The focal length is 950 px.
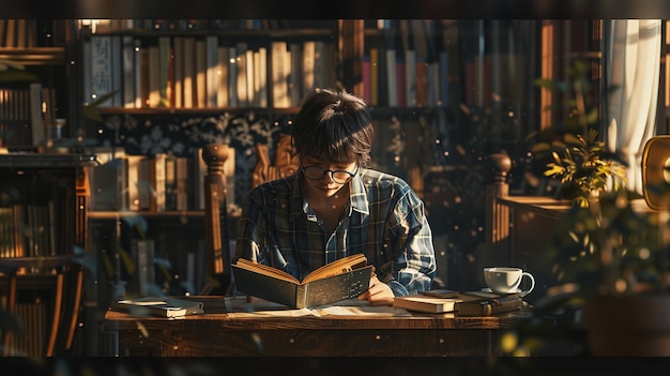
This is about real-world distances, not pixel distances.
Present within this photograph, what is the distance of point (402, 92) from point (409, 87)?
0.13ft

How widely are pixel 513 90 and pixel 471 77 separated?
0.21 m

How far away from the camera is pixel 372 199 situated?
2.71 meters

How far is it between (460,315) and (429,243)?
722mm

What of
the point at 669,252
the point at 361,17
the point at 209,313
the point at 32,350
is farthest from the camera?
the point at 32,350

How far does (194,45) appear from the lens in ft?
14.5

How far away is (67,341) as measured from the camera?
426 cm

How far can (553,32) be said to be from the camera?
456 centimetres

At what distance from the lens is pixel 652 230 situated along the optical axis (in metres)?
0.70

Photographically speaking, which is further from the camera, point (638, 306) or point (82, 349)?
point (82, 349)

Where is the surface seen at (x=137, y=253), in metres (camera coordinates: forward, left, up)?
(4.61, 0.96, -0.32)

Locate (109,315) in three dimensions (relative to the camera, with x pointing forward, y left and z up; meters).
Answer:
(1.87, 0.44, -0.25)

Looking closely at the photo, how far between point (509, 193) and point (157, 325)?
2985 millimetres

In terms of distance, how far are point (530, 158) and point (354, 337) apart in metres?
2.92

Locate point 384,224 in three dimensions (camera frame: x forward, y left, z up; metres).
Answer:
(2.69, -0.14, -0.10)

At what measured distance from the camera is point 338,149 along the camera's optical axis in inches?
100

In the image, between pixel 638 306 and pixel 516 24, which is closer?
pixel 638 306

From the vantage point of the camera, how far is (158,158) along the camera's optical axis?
449cm

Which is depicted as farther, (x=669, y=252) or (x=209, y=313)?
(x=209, y=313)

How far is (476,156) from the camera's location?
14.9 ft

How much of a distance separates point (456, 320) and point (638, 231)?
119cm

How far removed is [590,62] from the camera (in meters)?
4.52

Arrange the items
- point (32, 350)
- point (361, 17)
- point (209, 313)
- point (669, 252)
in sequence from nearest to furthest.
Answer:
1. point (669, 252)
2. point (361, 17)
3. point (209, 313)
4. point (32, 350)
